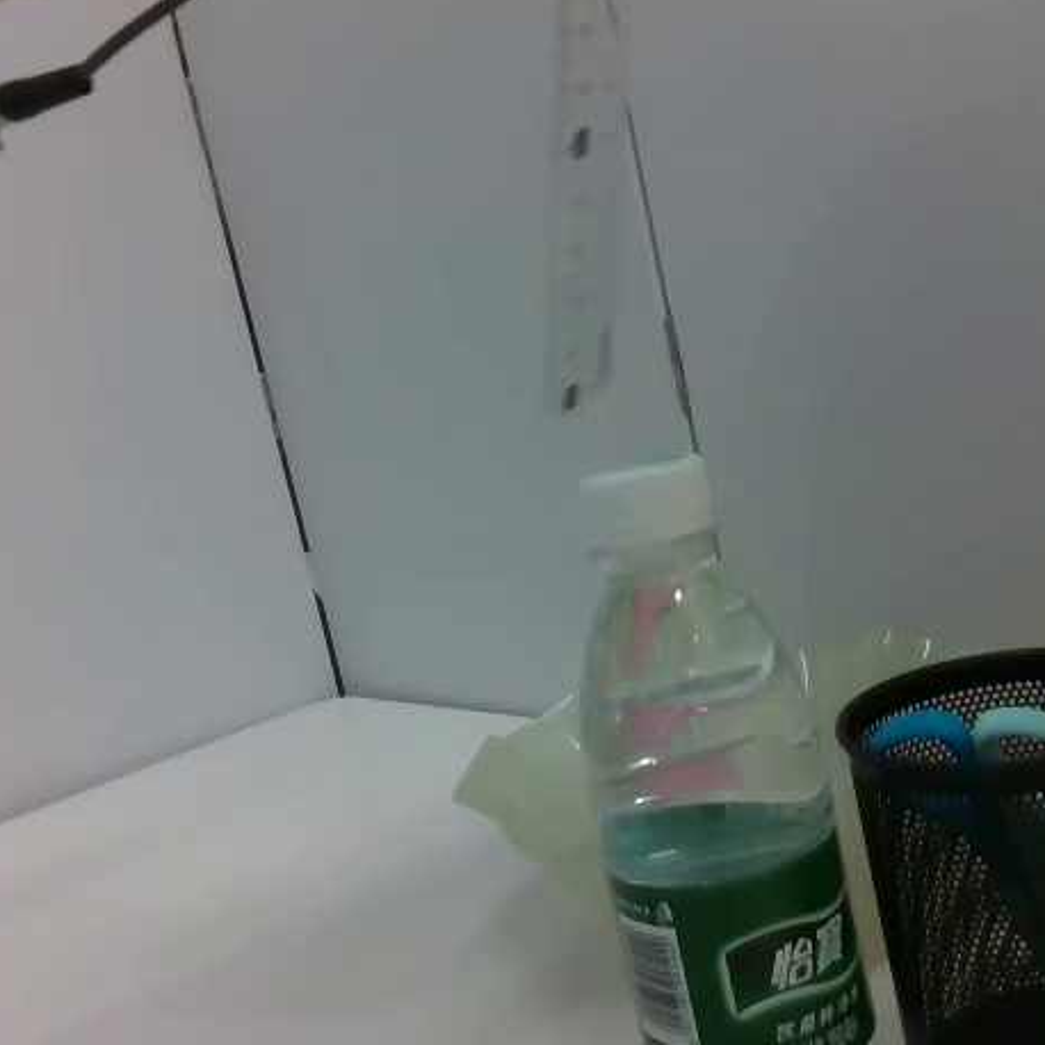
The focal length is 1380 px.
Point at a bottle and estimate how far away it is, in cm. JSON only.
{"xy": [713, 865], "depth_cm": 32.7}
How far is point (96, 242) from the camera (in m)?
0.875
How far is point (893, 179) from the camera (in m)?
0.537
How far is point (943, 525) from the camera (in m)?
0.560
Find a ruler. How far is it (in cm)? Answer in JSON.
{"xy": [592, 179], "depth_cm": 65.7}
